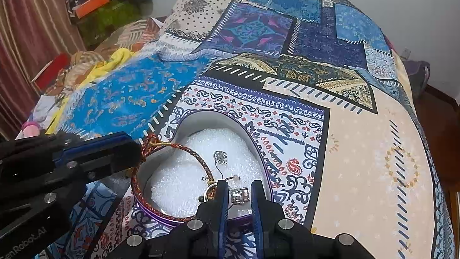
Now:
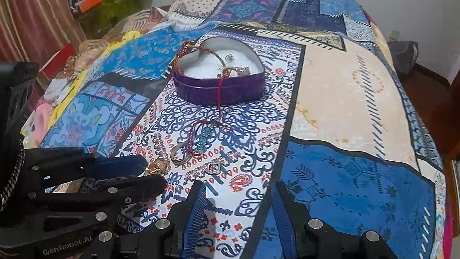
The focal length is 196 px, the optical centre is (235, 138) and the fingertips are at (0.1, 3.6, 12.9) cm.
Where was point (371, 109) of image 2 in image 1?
[401, 220]
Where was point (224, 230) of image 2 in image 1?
out of view
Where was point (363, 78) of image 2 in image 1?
[397, 163]
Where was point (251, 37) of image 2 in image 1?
[255, 94]
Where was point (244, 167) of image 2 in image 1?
out of view
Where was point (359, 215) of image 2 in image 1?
out of view
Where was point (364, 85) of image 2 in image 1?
[397, 177]
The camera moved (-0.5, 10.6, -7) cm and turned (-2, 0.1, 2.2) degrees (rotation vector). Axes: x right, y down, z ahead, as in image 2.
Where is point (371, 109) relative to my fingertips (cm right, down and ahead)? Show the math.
In image 1: (401, 220)
Lens distortion: too large to triangulate
Estimated depth ≈ 19.8 cm
Right of the camera ≈ 16.7 cm
Down from the camera ≈ -3.6 cm
Offset = (right, down, depth) − fingertips = (16.7, -3.6, 19.8) − (0.1, 3.6, 12.9) = (16.6, -7.2, 6.9) cm
Between the fingers? no
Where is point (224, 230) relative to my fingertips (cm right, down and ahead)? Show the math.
In image 1: out of view, so can't triangulate
Estimated depth ≈ 11.3 cm
Right of the camera ≈ -0.7 cm
Down from the camera ≈ 5.7 cm
Offset = (right, down, depth) − fingertips = (-0.7, 5.7, 11.3) − (0.1, 3.6, 12.9) = (-0.8, 2.1, -1.6) cm
Between the fingers? maybe
